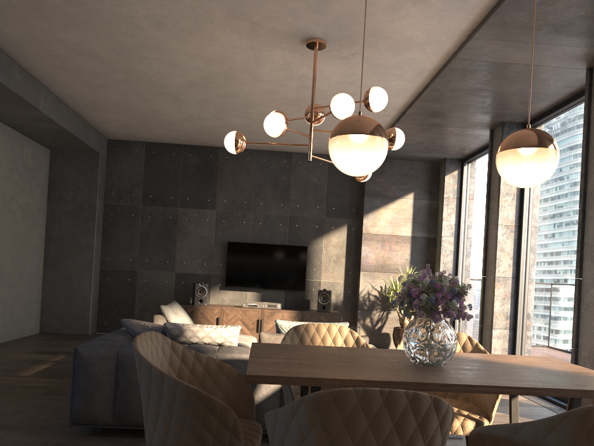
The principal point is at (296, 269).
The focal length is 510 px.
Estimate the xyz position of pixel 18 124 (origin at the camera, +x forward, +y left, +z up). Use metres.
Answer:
(6.35, 3.45, 1.80)

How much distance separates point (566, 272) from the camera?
5.05 meters

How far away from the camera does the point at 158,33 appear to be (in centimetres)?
431

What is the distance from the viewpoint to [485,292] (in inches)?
246

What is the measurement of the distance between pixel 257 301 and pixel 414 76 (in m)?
4.41

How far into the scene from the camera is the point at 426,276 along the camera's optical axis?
203 cm

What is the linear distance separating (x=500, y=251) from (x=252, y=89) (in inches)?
132

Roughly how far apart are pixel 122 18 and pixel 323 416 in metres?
3.95

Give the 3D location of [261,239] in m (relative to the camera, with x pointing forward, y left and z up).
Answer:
(8.21, 0.57, 0.49)

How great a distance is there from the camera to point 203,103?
6050 mm

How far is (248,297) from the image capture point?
819cm

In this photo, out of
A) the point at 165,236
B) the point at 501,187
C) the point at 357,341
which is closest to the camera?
the point at 357,341

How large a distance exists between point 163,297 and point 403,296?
21.5 feet

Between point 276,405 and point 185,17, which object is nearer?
point 276,405

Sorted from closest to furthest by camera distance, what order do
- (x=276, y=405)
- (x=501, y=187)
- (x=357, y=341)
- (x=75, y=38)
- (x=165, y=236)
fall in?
(x=357, y=341) → (x=276, y=405) → (x=75, y=38) → (x=501, y=187) → (x=165, y=236)

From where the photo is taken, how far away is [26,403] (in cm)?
391

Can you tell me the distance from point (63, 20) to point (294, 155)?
448 cm

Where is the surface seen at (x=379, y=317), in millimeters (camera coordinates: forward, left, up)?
(8120, -1301, -750)

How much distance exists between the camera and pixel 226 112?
6380 mm

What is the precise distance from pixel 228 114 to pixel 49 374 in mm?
3660

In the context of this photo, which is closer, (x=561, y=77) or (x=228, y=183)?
(x=561, y=77)

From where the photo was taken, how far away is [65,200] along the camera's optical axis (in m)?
7.73

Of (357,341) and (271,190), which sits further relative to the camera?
(271,190)
